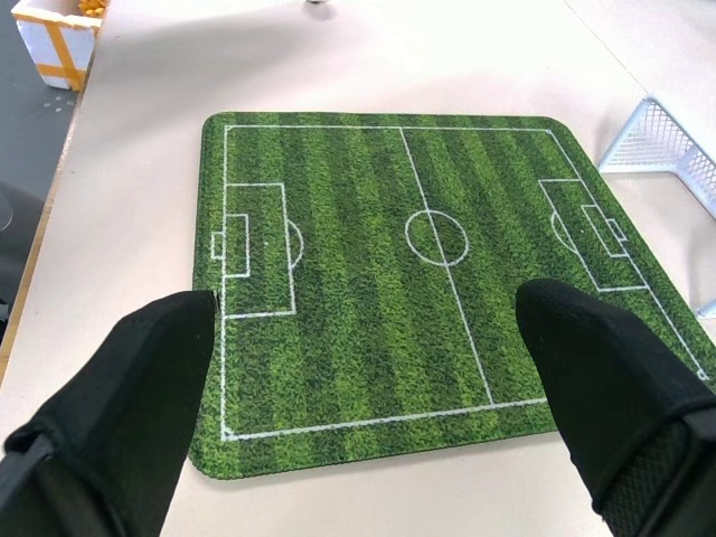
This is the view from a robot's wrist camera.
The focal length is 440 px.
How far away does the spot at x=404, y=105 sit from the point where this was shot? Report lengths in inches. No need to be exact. Roughly 12 inches.
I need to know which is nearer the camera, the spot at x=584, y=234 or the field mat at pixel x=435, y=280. The field mat at pixel x=435, y=280.
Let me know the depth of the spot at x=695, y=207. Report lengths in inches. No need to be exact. Roughly 11 inches.
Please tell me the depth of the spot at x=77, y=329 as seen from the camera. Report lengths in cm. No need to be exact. Roughly 18 centimeters.
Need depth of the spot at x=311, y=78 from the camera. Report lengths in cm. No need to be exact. Roughly 30 centimeters.
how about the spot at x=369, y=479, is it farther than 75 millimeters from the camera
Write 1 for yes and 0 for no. 1
